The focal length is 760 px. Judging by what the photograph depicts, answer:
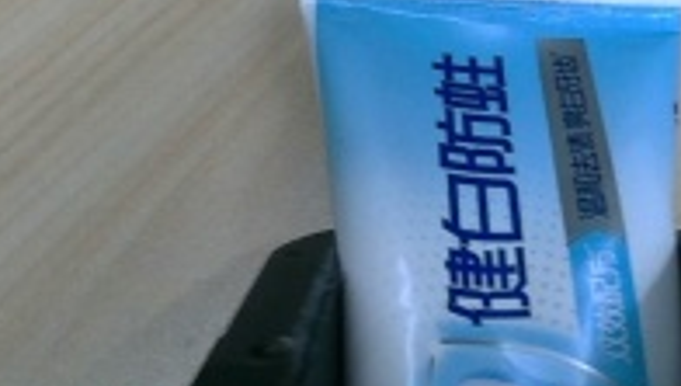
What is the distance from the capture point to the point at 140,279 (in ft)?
0.383

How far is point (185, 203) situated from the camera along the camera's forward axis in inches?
4.71

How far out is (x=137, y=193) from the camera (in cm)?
12.1

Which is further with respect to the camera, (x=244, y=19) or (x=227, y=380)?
(x=244, y=19)

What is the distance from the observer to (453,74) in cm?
8.9

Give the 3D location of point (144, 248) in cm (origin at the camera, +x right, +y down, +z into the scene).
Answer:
(-2.9, 0.9, 11.8)

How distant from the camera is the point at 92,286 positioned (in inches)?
4.63

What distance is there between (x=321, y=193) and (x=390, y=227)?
3.4 centimetres

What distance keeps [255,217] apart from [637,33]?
61mm

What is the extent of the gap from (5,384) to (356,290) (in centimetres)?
6.1

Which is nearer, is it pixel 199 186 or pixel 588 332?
pixel 588 332

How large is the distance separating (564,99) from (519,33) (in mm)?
10

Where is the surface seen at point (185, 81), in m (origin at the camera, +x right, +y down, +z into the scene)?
(-0.024, -0.017, 0.126)

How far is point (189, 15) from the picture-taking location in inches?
5.09

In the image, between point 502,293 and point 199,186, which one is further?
point 199,186

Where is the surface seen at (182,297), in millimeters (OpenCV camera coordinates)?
(-23, 16, 115)

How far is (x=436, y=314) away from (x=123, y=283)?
0.186 ft

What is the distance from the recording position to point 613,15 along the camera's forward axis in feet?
0.306

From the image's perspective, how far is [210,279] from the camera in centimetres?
11.5

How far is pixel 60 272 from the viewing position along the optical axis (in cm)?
11.9

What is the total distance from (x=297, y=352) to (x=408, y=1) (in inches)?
1.86
